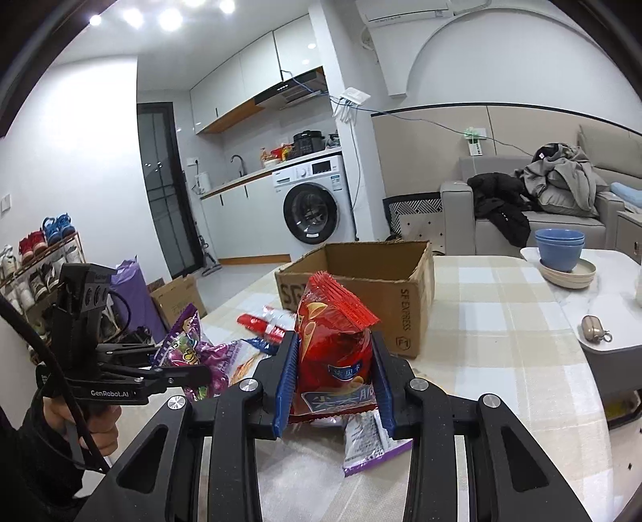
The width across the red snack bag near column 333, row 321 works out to 0.030 meters.
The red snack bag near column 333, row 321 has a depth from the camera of 0.099 meters.
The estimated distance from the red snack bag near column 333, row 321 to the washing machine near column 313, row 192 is 1.870 meters.
